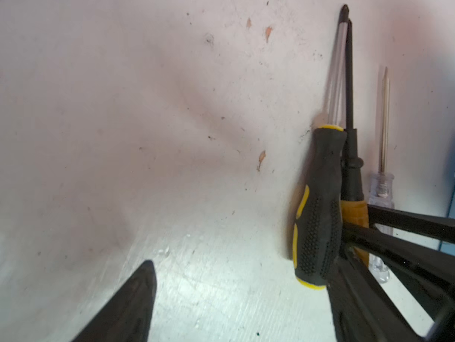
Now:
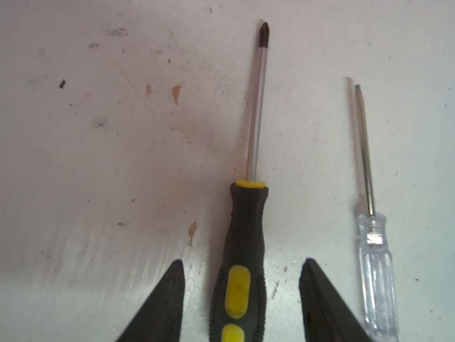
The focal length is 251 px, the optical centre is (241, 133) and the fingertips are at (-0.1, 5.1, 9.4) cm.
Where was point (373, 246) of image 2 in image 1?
[381, 197]
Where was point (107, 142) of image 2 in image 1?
[211, 59]
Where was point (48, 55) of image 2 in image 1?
out of view
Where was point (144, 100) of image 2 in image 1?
[244, 31]
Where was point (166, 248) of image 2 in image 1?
[240, 168]
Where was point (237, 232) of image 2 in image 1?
[319, 168]
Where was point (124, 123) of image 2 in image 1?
[226, 46]
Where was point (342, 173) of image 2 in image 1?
[366, 136]
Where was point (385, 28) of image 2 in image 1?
[404, 31]
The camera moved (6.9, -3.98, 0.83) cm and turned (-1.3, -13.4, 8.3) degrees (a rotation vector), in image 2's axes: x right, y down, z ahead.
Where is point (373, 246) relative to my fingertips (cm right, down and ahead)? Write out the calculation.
Match in image 1: (381, 197)
Lens distortion: small
With the camera's turn undone = (381, 197) rotated by (1.3, 13.4, -8.3) degrees = (480, 173)
Parallax in x = 480 - 373 = 107 px
Pixels from centre = 480 - 241 = 239 px
Depth = (focal length * move right - pixels from centre * move ahead) / parallax = (251 * 6.9 - 239 * 0.83) / 107 = (1731.9 - 198.37) / 107 = 1533.53 / 107 = 14.3 cm
Right of the camera ~ 7.6 cm
Down from the camera ~ 6.0 cm
From the fingertips = (right, down, depth) - fingertips = (7.6, 6.0, 14.3) - (-0.1, 5.1, 9.4) = (7.7, 0.9, 4.9) cm
Between the fingers? no
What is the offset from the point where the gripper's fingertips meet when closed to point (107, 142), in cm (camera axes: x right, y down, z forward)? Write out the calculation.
Match in image 1: (211, 59)
Lens distortion: small
With the camera's turn undone = (211, 59) rotated by (1.3, 13.4, -8.3) degrees = (259, 54)
Parallax in x = 259 - 107 = 152 px
Pixels from centre = 259 - 241 = 18 px
Depth = (focal length * move right - pixels from centre * move ahead) / parallax = (251 * 6.9 - 18 * 0.83) / 152 = (1731.9 - 14.94) / 152 = 1716.96 / 152 = 11.3 cm
Right of the camera = (x - centre x) * depth / focal length = (107 - 241) * 11.3 / 251 = -6.0 cm
Down from the camera = (y - centre y) * depth / focal length = (142 - 133) * 11.3 / 251 = 0.4 cm
From the fingertips = (right, down, depth) - fingertips = (-6.0, 0.4, 11.3) - (-0.1, 5.1, 9.4) = (-5.9, -4.7, 1.9) cm
Between the fingers? no
